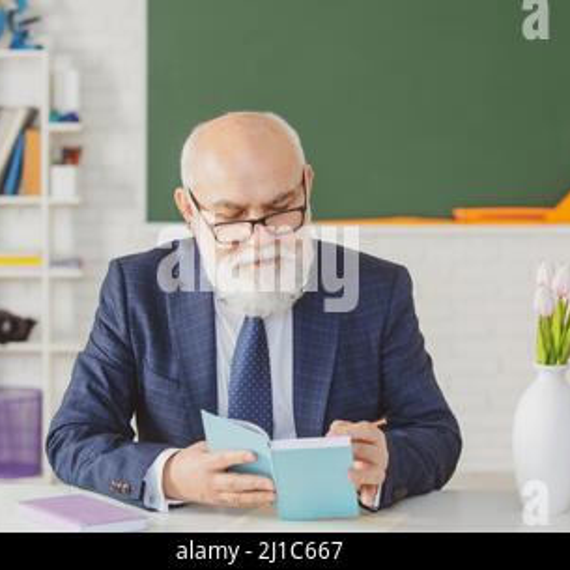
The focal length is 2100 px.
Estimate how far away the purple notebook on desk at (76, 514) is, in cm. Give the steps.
Edge pixels: (20, 502), (148, 524)
Physical size ~ 14.8 cm
Size in the image = sqrt((148 - 20)**2 + (524 - 502)**2) = 130 px
Depth = focal length * physical size / size in the image = 2100 * 14.8 / 130 = 239.1 cm
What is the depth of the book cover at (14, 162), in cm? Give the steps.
Edge pixels: (21, 132), (8, 195)
Physical size ~ 15.2 cm
Size in the image = sqrt((21 - 8)**2 + (195 - 132)**2) = 64 px
Depth = focal length * physical size / size in the image = 2100 * 15.2 / 64 = 498.8 cm
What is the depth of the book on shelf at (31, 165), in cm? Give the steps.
Edge pixels: (31, 127), (29, 195)
Physical size ~ 16.3 cm
Size in the image = sqrt((31 - 29)**2 + (195 - 127)**2) = 68 px
Depth = focal length * physical size / size in the image = 2100 * 16.3 / 68 = 503.4 cm
